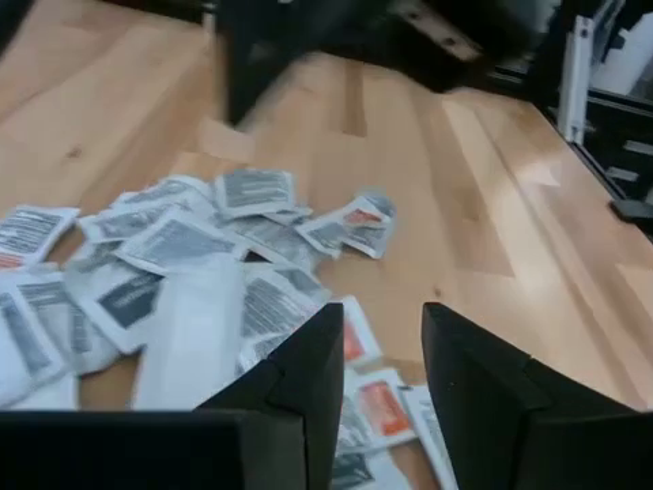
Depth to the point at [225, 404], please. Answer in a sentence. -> That's 2.3 inches.
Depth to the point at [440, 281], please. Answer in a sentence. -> That's 9.8 inches.
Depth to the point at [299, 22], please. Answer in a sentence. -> That's 6.2 inches.
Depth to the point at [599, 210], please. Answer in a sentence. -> That's 14.2 inches.
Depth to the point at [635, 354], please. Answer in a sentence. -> That's 9.2 inches.
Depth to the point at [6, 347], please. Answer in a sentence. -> That's 6.1 inches.
